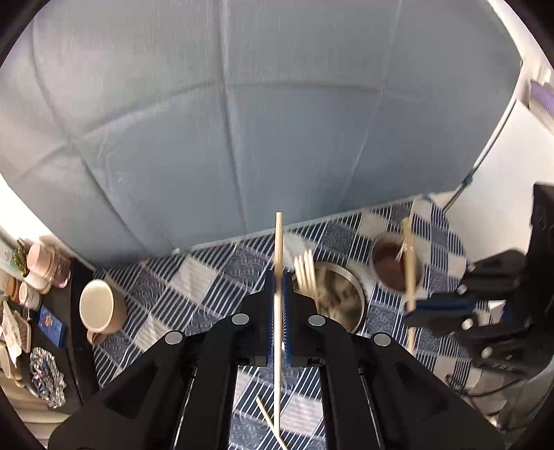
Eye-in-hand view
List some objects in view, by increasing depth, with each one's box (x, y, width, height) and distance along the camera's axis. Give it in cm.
- metal bowl: [293, 262, 73, 72], 22.0 cm
- brown cup: [370, 233, 53, 62], 39.7 cm
- metal bowl: [370, 233, 53, 62], 42.6 cm

